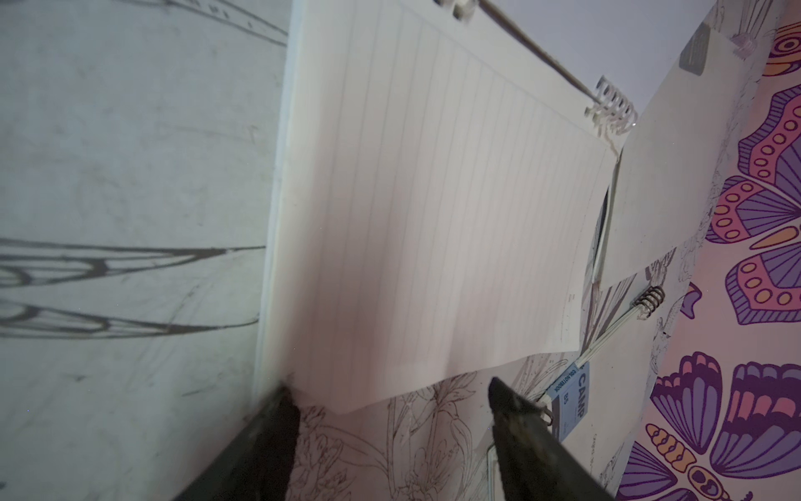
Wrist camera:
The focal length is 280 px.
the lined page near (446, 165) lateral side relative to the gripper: Right.
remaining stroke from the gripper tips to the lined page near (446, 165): 2.2 inches.
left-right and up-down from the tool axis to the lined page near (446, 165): 0.8 inches right / 2.5 inches up.
